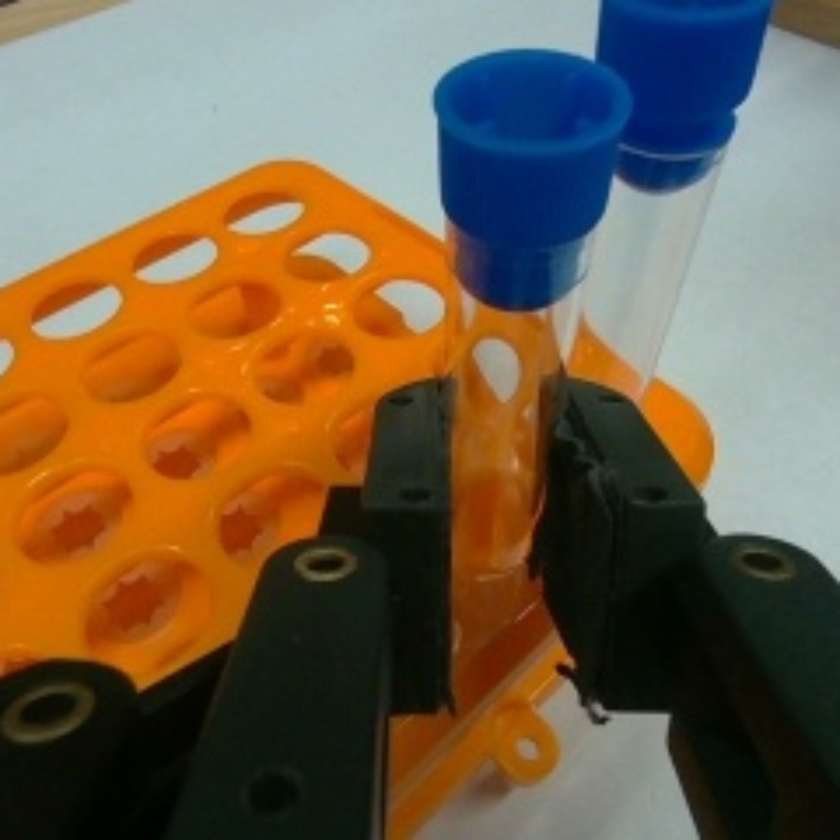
Can you estimate how wide the blue cap seen at (526, 211) actually is?

13 mm

Can you estimate how long the blue cap seen at (526, 211) is?

21 mm

What distance is the blue cap seen at (526, 211) from the camera at?
A: 57 mm
B: 34 mm

A

how far is the orange rack seen at (40, 509) from the blue cap seen at (526, 211) in real life
A: 376 mm
B: 99 mm
C: 193 mm

B

